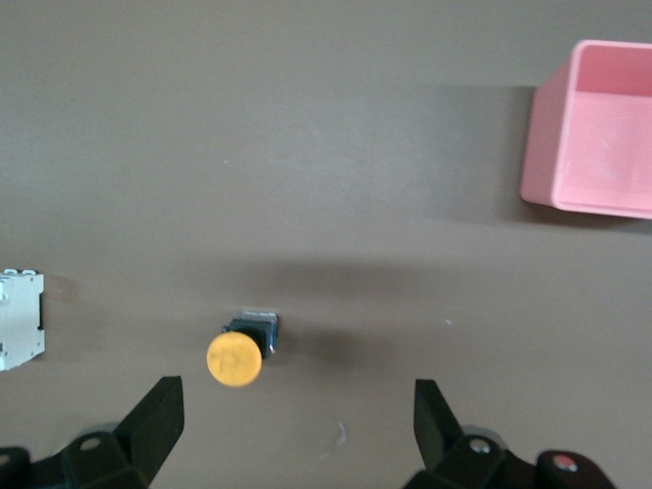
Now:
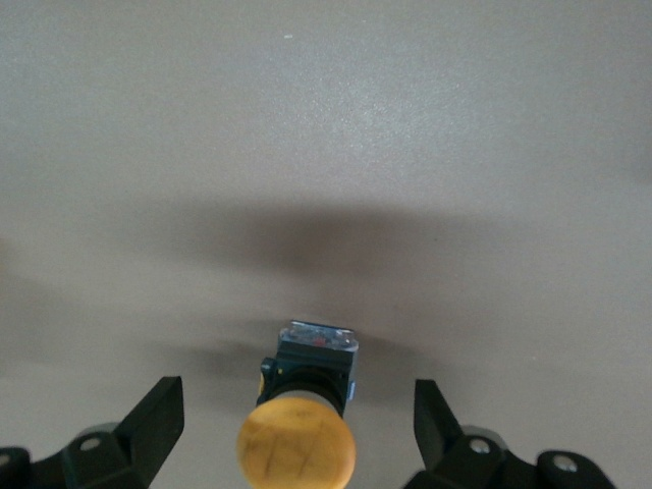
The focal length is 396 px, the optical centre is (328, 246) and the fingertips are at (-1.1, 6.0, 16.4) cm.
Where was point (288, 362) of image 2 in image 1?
[236, 326]
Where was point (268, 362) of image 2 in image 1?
[225, 327]
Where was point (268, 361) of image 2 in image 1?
[225, 327]
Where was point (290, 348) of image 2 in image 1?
[238, 321]
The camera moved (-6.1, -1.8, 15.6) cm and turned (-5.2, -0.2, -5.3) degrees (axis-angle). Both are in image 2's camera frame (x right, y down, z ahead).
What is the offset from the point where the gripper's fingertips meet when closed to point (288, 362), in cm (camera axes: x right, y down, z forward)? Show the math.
Match in image 1: (236, 326)
Lens distortion: small
With the camera's turn undone = (236, 326) rotated by (5.2, 0.2, 5.3) degrees = (233, 281)
Disparity in y = 281 - 362 = -81 px
Pixels from centre = 281 - 246 = 35 px
Depth = (focal length * move down - pixels from centre * move ahead) / disparity = (396 * (-1.8) - 35 * 15.6) / (-81) = (-712.8 - 546) / (-81) = -1258.8 / (-81) = 15.5 cm
Right of the camera = (x - centre x) * depth / focal length = (288 - 328) * 15.5 / 396 = -1.6 cm
Down from the camera = (y - centre y) * depth / focal length = (362 - 246) * 15.5 / 396 = 4.5 cm
From the fingertips = (right, down, depth) - fingertips = (-1.6, 4.5, 15.5) - (-1.1, 6.0, 16.4) = (-0.5, -1.5, -0.9) cm
Between the fingers? maybe
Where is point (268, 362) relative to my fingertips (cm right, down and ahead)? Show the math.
Match in image 1: (225, 327)
Lens distortion: small
With the camera's turn undone = (225, 327) rotated by (5.2, 0.2, 5.3) degrees = (223, 281)
Disparity in y = 281 - 362 = -81 px
Pixels from centre = 281 - 246 = 35 px
Depth = (focal length * move down - pixels from centre * move ahead) / disparity = (396 * (-1.8) - 35 * 15.6) / (-81) = (-712.8 - 546) / (-81) = -1258.8 / (-81) = 15.5 cm
Right of the camera = (x - centre x) * depth / focal length = (268 - 328) * 15.5 / 396 = -2.3 cm
Down from the camera = (y - centre y) * depth / focal length = (362 - 246) * 15.5 / 396 = 4.5 cm
From the fingertips = (right, down, depth) - fingertips = (-2.3, 4.5, 15.5) - (-1.1, 6.0, 16.4) = (-1.2, -1.5, -0.9) cm
Between the fingers? maybe
